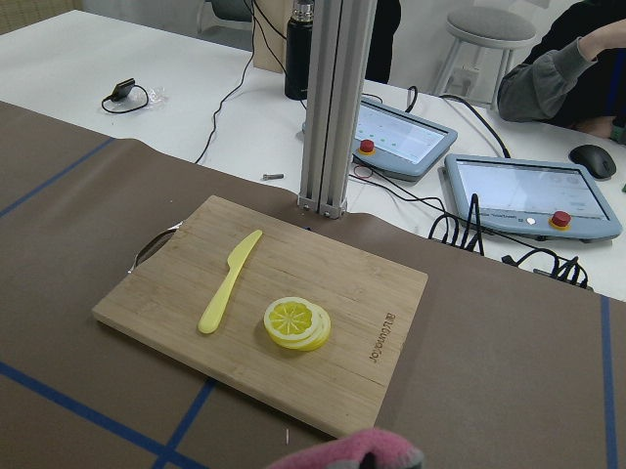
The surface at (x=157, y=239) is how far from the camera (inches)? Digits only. 24.0
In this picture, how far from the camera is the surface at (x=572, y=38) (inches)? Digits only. 42.8
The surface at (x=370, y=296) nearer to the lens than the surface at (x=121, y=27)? yes
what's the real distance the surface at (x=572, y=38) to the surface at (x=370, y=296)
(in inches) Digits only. 37.3
